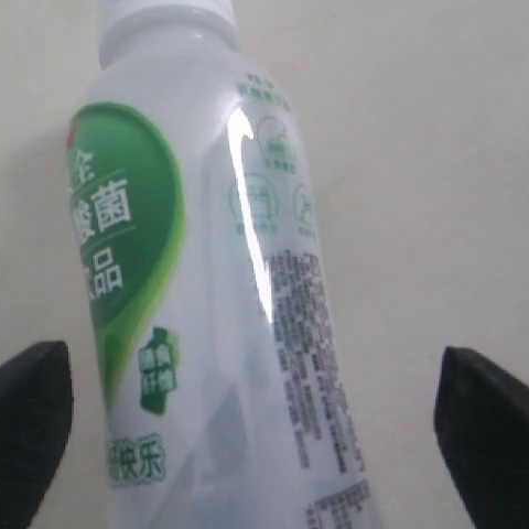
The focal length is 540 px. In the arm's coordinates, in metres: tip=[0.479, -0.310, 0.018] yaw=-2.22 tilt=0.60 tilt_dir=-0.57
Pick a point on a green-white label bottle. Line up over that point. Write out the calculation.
Green-white label bottle: pixel (202, 276)
Where the gripper would land: (262, 384)
Offset right in the image ≈ -0.012 m
Offset up in the image ≈ 0.021 m
Image right, in the arm's axes = (cos(yaw), sin(yaw)) = (cos(-2.22), sin(-2.22)) = (-0.605, -0.797)
Image up, in the arm's axes = (-sin(yaw), cos(yaw)) = (0.797, -0.605)
Move = offset right × image right + offset up × image up = -0.012 × (-0.605, -0.797) + 0.021 × (0.797, -0.605) = (0.024, -0.003) m
New position = tip + move = (0.479, -0.310) + (0.024, -0.003) = (0.503, -0.313) m
Distance to move = √(0.024² + (-0.003)²) = 0.024 m
Lined up before the move (within 0.02 m)? 0.024 ≥ 0.02, so no
